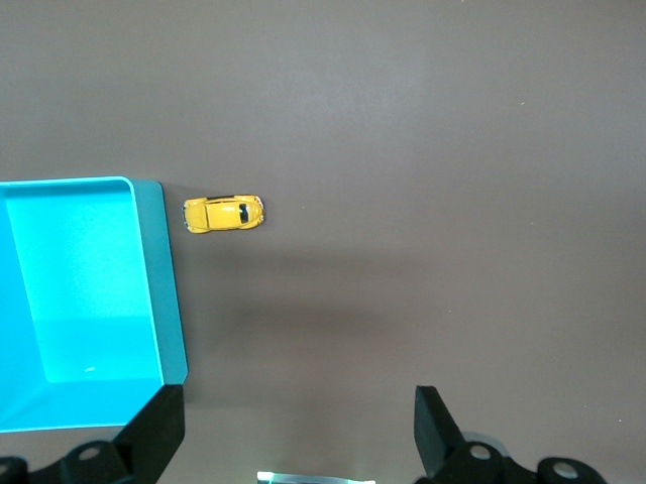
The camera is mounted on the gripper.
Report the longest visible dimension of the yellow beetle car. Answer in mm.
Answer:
about 109mm
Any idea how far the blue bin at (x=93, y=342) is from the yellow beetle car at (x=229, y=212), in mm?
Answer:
about 307mm
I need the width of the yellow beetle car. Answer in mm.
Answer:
about 44mm
